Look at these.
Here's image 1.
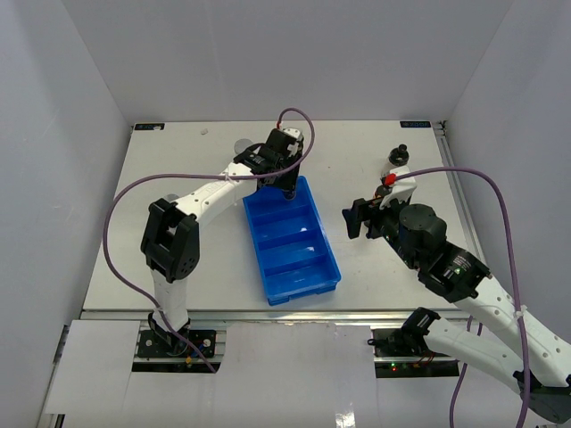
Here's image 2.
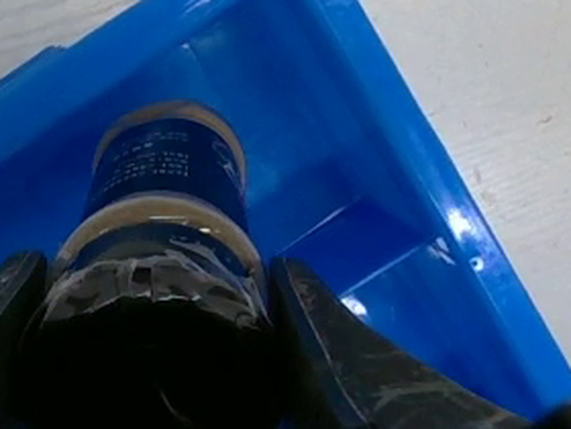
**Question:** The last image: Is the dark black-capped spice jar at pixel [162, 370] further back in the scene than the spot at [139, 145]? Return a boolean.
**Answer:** False

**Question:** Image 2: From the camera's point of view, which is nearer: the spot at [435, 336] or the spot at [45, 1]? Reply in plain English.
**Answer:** The nearer one is the spot at [45, 1].

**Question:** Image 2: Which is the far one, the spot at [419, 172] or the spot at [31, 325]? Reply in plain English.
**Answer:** The spot at [419, 172] is further away.

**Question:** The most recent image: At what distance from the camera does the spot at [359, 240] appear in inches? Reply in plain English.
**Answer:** 9.6 inches from the camera.

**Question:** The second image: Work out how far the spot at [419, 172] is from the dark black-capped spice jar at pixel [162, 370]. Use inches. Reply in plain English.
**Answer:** About 3.9 inches apart.

